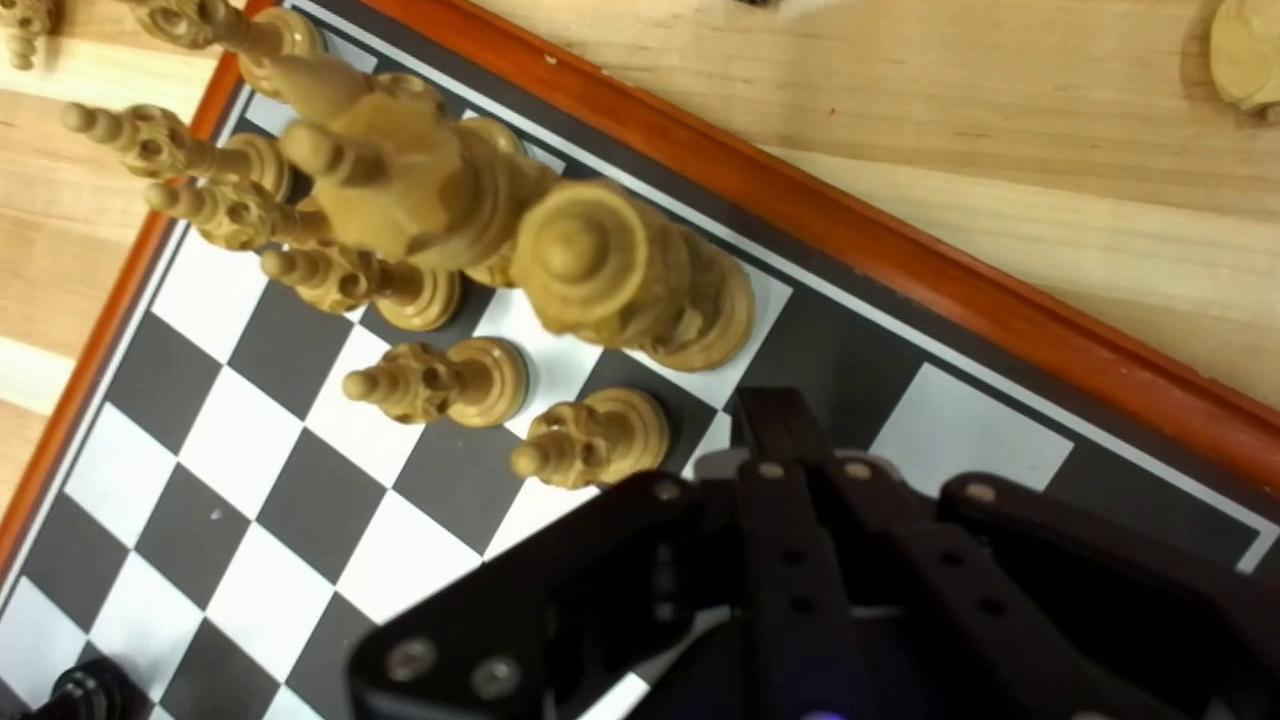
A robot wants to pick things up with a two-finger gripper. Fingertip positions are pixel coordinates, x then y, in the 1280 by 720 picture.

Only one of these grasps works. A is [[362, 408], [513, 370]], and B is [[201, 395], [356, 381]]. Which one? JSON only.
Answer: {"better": "A", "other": "misses"}

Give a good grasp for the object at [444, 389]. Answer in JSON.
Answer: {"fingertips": [[367, 424], [507, 353]]}

